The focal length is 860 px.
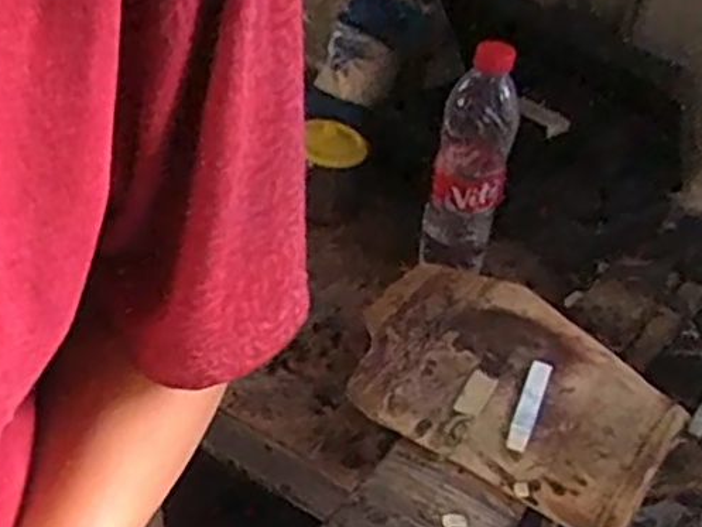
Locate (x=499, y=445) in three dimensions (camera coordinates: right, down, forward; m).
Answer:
(0.099, 0.122, 0.568)

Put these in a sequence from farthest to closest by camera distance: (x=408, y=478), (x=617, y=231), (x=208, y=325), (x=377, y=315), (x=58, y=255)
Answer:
(x=617, y=231) → (x=377, y=315) → (x=408, y=478) → (x=208, y=325) → (x=58, y=255)

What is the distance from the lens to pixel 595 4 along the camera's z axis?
3.072 ft

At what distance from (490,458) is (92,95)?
1.312 feet

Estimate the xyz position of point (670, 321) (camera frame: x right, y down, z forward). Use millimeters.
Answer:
(273, 51, 748)

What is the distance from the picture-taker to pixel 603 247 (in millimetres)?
789

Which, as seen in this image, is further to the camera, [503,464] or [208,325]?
[503,464]

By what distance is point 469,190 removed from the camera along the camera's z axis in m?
0.727

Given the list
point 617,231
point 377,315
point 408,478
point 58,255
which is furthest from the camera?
point 617,231

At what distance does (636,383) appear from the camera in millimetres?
621

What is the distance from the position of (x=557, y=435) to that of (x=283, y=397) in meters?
0.217

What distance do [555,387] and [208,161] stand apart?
1.333 feet

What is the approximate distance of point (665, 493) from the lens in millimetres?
614

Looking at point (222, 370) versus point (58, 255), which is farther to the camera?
point (222, 370)

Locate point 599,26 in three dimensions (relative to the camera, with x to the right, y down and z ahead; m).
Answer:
(0.255, -0.241, 0.930)

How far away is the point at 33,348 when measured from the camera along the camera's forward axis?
0.889 ft

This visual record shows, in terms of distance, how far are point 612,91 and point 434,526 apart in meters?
0.511

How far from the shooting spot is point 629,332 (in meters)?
0.720

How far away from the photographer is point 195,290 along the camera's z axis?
312 millimetres

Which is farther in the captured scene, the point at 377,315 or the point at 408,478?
the point at 377,315

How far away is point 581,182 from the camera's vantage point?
2.721ft

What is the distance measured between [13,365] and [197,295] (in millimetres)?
72

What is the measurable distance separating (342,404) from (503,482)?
16.4 centimetres
